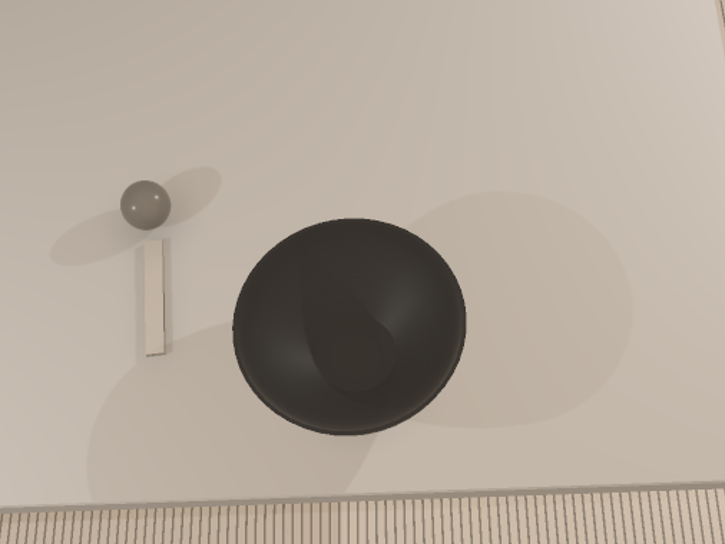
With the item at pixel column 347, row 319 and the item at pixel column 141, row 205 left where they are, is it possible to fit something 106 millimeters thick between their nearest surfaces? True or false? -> True
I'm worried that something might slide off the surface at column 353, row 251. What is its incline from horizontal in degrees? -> About 54°
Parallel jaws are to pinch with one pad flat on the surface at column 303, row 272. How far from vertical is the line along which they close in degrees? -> About 51°
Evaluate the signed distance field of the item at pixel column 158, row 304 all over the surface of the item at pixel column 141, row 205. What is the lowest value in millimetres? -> About 12 millimeters
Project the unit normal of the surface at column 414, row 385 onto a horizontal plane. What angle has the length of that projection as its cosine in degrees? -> About 43°
